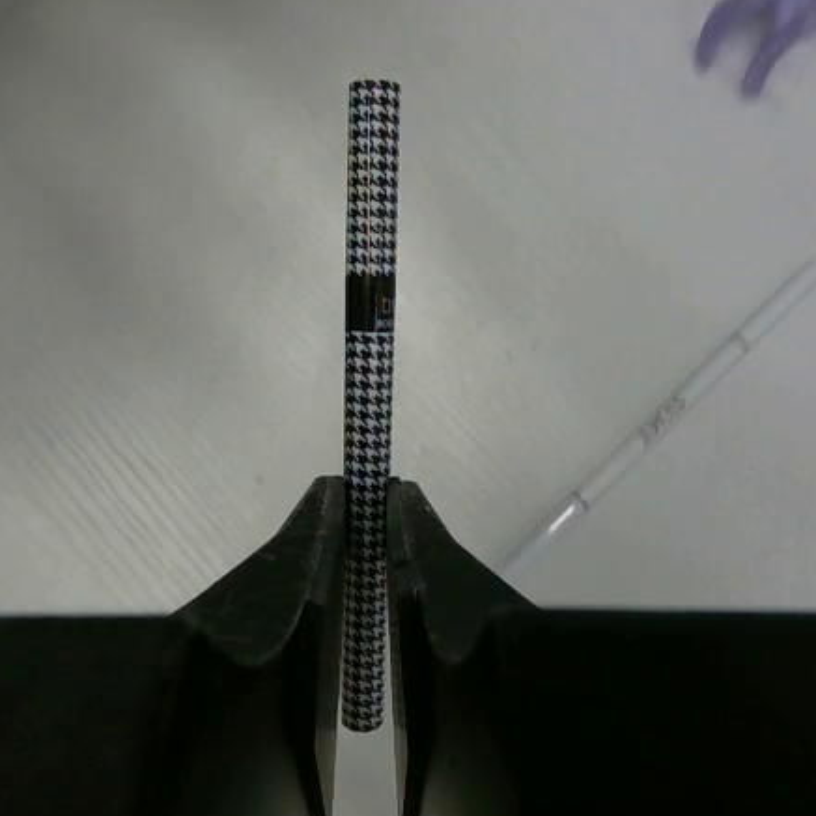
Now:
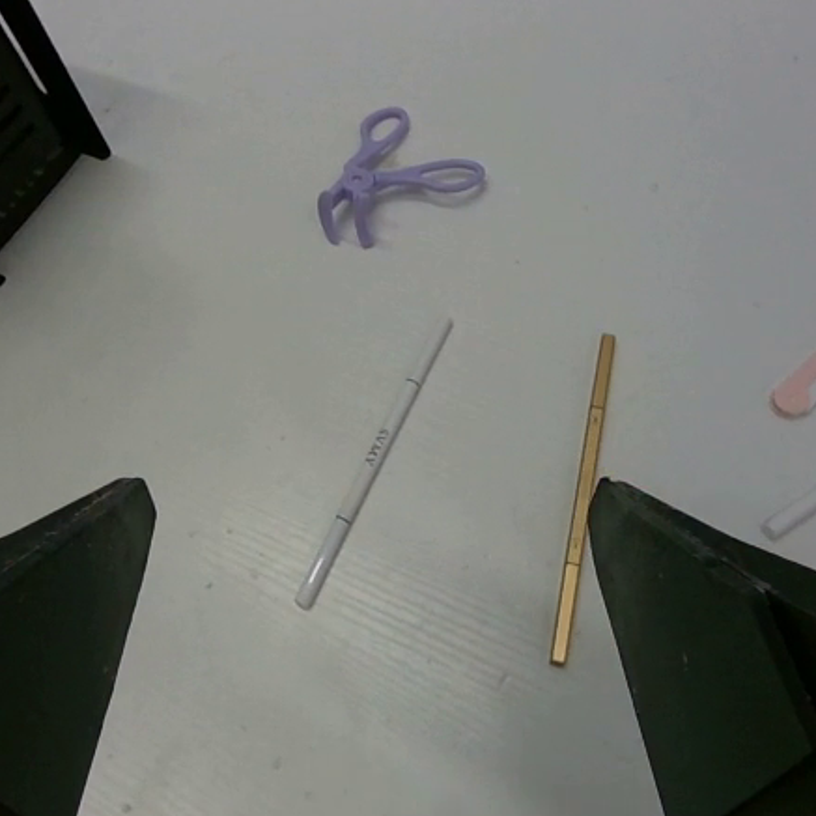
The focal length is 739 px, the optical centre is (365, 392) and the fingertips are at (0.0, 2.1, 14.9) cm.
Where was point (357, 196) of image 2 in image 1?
[786, 15]
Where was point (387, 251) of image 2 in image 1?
[773, 112]
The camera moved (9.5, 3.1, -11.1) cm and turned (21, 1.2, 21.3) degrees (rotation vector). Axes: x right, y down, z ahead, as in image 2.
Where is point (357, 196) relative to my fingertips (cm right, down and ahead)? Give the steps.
Same point in image 1: (786, 15)
Lens distortion: small
Corrected for the turn = (786, 15) rotated by (-21, -1.2, -21.3) degrees = (616, 208)
Parallax in x = 616 − 357 = 259 px
Pixels from centre = 616 − 365 = 251 px
Depth = (focal length × move right − pixels from centre × move ahead) ÷ parallax = (739 × 9.5 − 251 × (-11.1)) ÷ 259 = (7020.5 − (-2786.1)) ÷ 259 = 9806.6 ÷ 259 = 37.9 cm
Right of the camera = (x − centre x) × depth ÷ focal length = (357 − 365) × 37.9 ÷ 739 = -0.4 cm
Down from the camera = (y − centre y) × depth ÷ focal length = (196 − 392) × 37.9 ÷ 739 = -10.1 cm
From the fingertips = (right, down, depth) − fingertips = (-0.4, -10.1, 37.9) − (0.0, 2.1, 14.9) = (-0.4, -12.2, 23.0) cm
Would the fingertips close on that exact spot? no
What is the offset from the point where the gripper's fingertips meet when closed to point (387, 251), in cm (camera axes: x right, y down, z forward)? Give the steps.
Same point in image 1: (773, 112)
Lens distortion: small
Corrected for the turn = (773, 112) rotated by (-21, -1.2, -21.3) degrees = (647, 280)
Parallax in x = 647 − 387 = 260 px
Pixels from centre = 647 − 365 = 282 px
Depth = (focal length × move right − pixels from centre × move ahead) ÷ parallax = (739 × 9.5 − 282 × (-11.1)) ÷ 260 = (7020.5 − (-3130.2)) ÷ 260 = 10150.7 ÷ 260 = 39.0 cm
Right of the camera = (x − centre x) × depth ÷ focal length = (387 − 365) × 39.0 ÷ 739 = 1.2 cm
Down from the camera = (y − centre y) × depth ÷ focal length = (251 − 392) × 39.0 ÷ 739 = -7.4 cm
From the fingertips = (right, down, depth) − fingertips = (1.2, -7.4, 39.0) − (0.0, 2.1, 14.9) = (1.2, -9.5, 24.1) cm
Would the fingertips close on that exact spot? no
